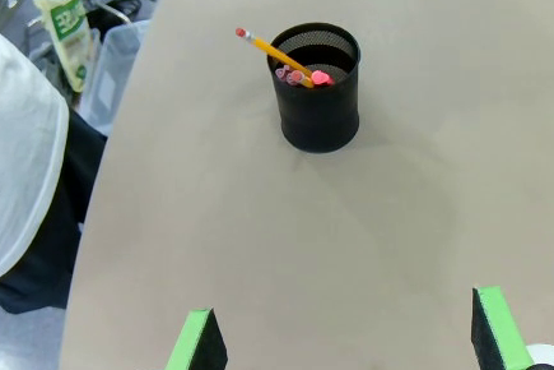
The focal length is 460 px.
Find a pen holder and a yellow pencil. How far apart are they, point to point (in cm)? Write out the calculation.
Pen holder: pixel (319, 115), depth ~ 40.9 cm
Yellow pencil: pixel (268, 47), depth ~ 37.7 cm
Offset across the image ~ 6.9 cm
Depth offset = 40.9 - 37.7 = 3.2 cm
Straight-line distance = sqrt(offset across the image**2 + depth offset**2) = sqrt(6.9**2 + 3.2**2) = 7.6 cm
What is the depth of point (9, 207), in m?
0.51
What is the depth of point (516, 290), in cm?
38.8
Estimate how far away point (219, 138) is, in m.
0.48
